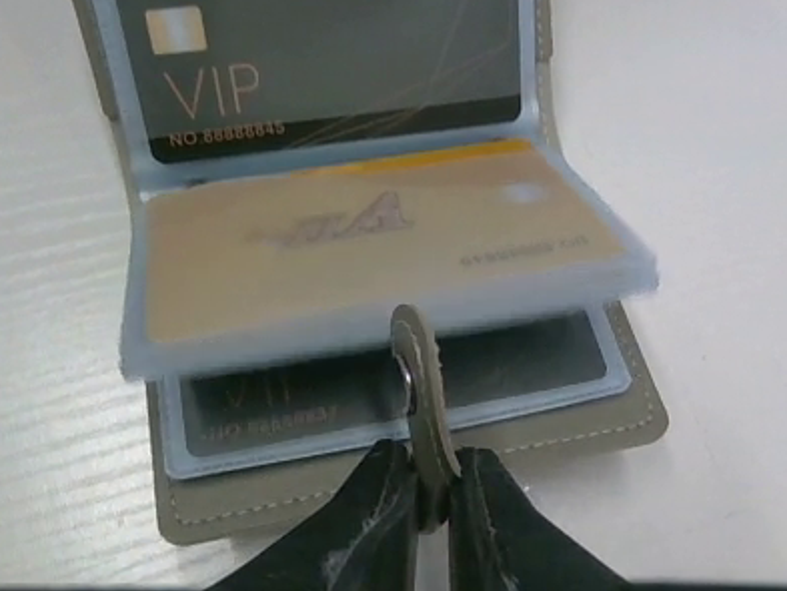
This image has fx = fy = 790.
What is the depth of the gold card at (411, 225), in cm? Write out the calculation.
Physical size ≈ 8.5 cm
Endpoints: (147, 272), (579, 196)
Apparent size = √((579 − 147)² + (272 − 196)²) = 439 px
Distance from the camera = focal length × physical size / apparent size = 790 × 8.5 / 439 = 15.3 cm
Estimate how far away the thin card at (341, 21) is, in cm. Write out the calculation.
Physical size ≈ 8.5 cm
Endpoints: (120, 28), (516, 17)
Apparent size = √((516 − 120)² + (28 − 17)²) = 396 px
Distance from the camera = focal length × physical size / apparent size = 790 × 8.5 / 396 = 17.0 cm
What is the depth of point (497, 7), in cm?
17.7
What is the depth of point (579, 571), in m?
0.086
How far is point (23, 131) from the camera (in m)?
0.195
